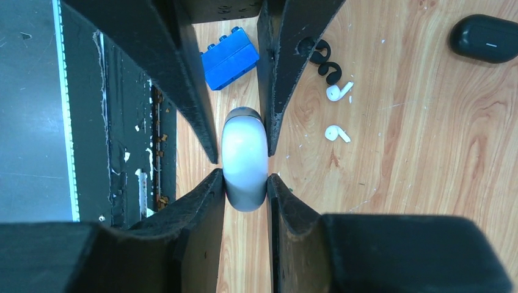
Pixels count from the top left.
Input: From this photo, how wide is the white charging case at pixel (244, 143)? I need it in centimeters. Just the number.
Output: 2
Input: What's the range from the camera to the white charging case at pixel (244, 143)? I need it in centimeters. Just the number.
Output: 12
Input: Quick check: how far is the black case at pixel (485, 38) from the black earbuds at pixel (333, 75)? I need it in centimeters. Just the number.
Output: 14
Input: Guess the length of the white charging case at pixel (244, 143). I need it in centimeters. Just the number.
Output: 5
Input: Quick one: depth of the black case at pixel (485, 38)? I need it in centimeters. Just the number.
Output: 25
